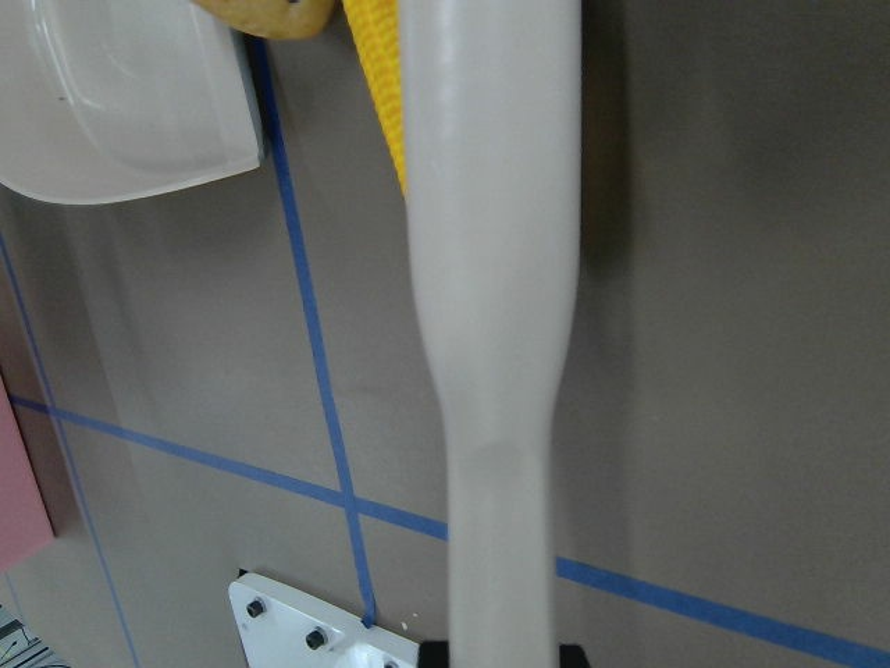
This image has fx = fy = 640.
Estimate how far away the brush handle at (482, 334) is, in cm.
11.5
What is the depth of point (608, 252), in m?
0.220
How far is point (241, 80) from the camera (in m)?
0.296
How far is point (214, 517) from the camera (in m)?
0.463
